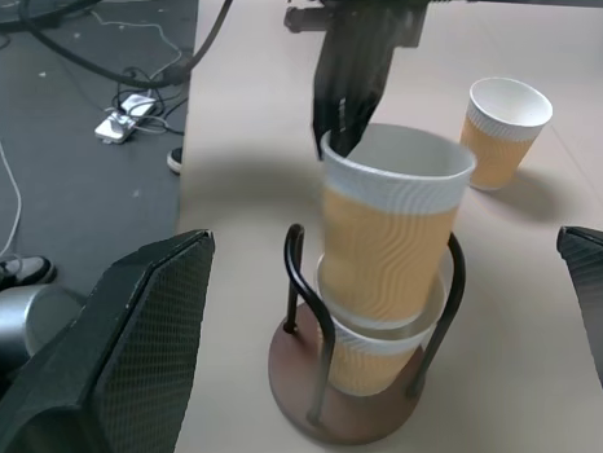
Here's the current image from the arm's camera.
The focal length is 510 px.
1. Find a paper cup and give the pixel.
(392,227)
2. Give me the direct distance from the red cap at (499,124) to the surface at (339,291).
I can't find the red cap in this picture.
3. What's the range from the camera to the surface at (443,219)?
approx. 8.6 in
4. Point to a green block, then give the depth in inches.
I don't see any green block in this image.
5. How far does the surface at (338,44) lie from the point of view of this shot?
approx. 9.2 in
